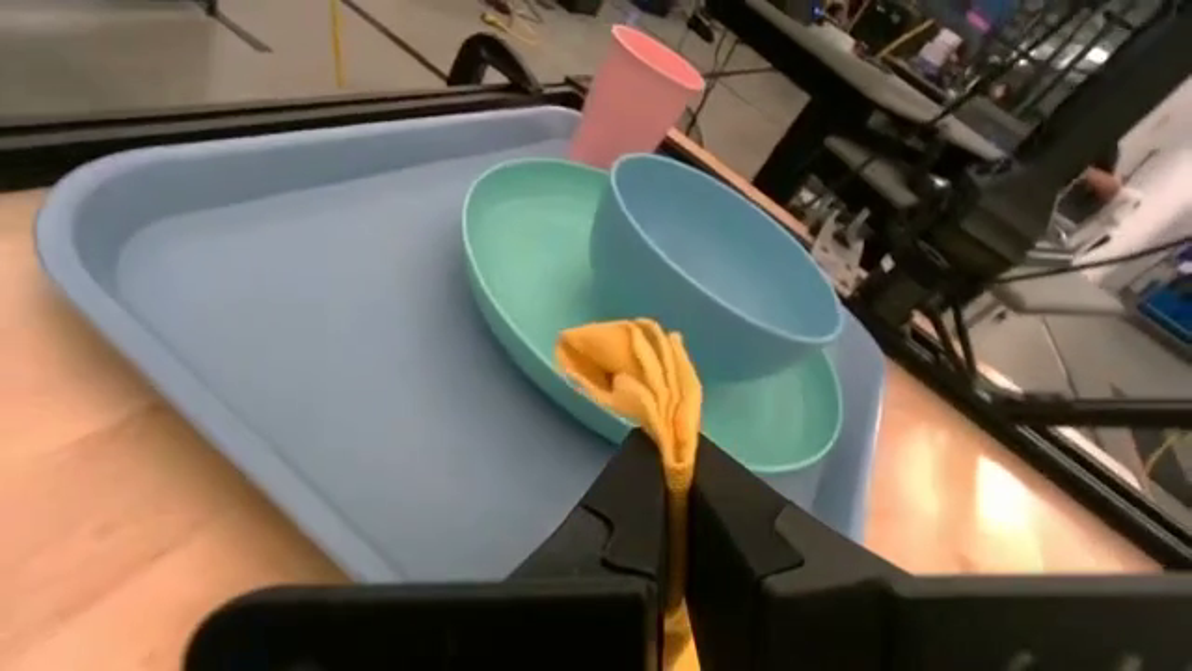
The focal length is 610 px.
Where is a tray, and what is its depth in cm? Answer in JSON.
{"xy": [254, 254], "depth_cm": 28.3}
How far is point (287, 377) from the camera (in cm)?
24.6
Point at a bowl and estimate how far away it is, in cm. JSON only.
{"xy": [764, 299], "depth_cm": 41.0}
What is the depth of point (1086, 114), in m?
0.426
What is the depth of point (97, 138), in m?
0.266
